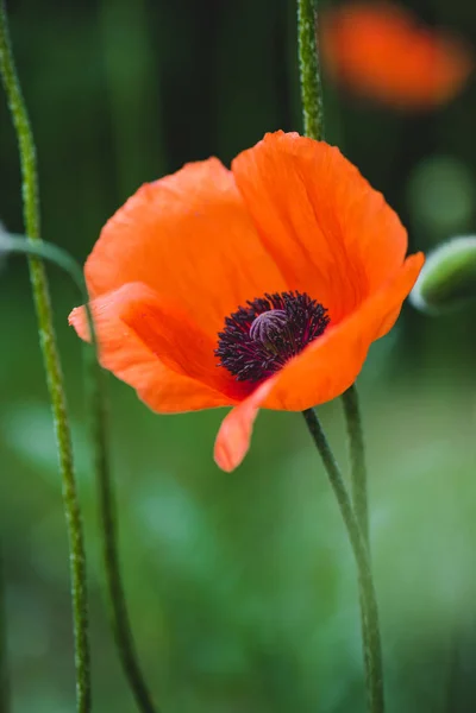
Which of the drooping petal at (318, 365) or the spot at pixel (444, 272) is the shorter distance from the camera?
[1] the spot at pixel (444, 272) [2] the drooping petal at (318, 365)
[2]
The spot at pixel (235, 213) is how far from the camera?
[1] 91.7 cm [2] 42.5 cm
[2]
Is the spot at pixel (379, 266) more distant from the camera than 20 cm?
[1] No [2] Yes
[2]
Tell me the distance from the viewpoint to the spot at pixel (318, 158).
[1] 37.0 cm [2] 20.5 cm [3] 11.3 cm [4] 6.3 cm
[1]
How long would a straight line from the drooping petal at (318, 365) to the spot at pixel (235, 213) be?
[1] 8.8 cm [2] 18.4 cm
[1]
